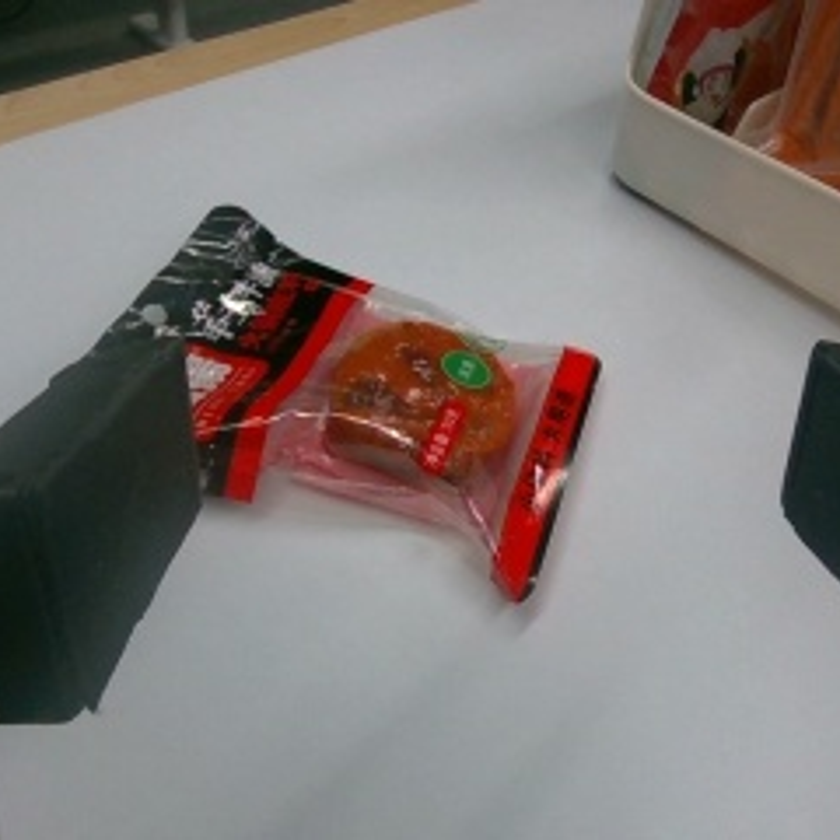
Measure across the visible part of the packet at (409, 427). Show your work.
Real size ≈ 15.5 cm
Edge pixels: (127, 309), (563, 492)
Apparent size = √((563 - 127)² + (492 - 309)²) = 473 px
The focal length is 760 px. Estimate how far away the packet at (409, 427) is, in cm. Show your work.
Depth = focal length × real size / apparent size = 760 × 15.5 / 473 = 24.9 cm
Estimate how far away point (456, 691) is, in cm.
19.8
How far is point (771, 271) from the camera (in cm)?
33.3
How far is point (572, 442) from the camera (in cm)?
24.6
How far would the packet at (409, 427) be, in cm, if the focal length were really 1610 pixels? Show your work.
Depth = focal length × real size / apparent size = 1610 × 15.5 / 473 = 52.8 cm
